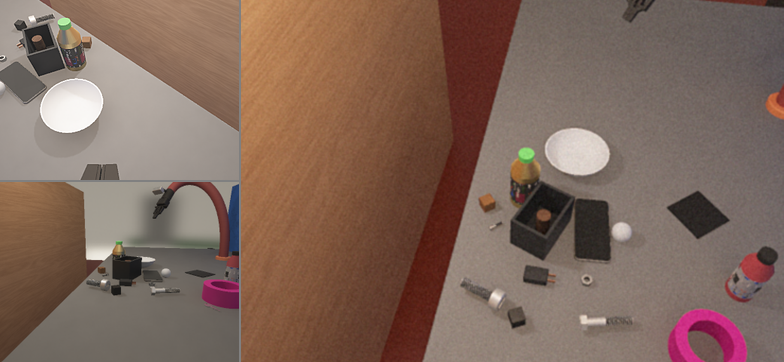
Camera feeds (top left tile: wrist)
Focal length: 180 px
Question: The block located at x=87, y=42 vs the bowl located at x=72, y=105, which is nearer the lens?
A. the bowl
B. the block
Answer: A

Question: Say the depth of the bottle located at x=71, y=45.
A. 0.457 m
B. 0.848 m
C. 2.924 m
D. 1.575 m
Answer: A

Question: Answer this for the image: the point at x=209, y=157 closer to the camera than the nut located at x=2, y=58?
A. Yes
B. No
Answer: A

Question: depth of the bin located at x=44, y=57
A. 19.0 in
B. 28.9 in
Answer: A

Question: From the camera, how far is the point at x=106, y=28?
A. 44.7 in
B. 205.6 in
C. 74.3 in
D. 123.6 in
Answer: A

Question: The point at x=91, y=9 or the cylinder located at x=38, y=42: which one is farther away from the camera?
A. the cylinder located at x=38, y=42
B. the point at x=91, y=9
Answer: B

